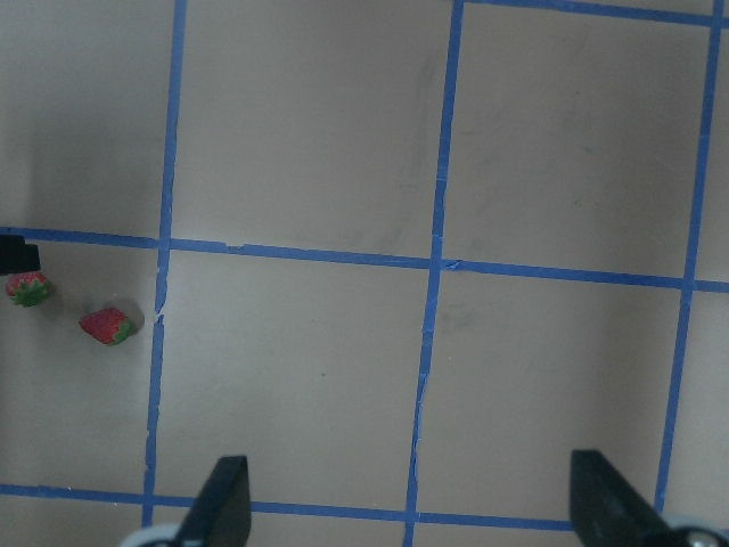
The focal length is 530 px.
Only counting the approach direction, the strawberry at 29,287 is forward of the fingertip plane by 284 millimetres.
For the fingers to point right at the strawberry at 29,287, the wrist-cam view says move up.
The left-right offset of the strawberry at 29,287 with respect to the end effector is 299 millimetres to the left.
